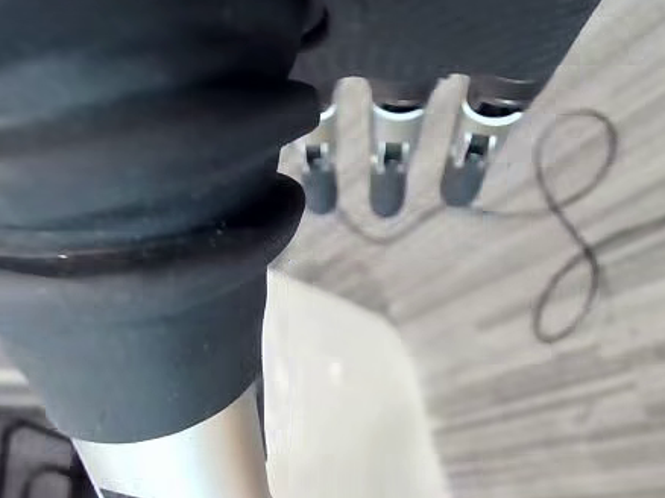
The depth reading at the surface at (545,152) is 714 mm.
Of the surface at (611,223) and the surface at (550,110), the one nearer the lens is the surface at (611,223).
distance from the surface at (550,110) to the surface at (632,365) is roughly 408 mm
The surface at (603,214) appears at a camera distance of 628 mm.
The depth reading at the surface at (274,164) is 66 mm.
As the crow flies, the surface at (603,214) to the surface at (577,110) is 173 mm.
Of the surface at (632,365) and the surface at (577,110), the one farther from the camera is the surface at (577,110).
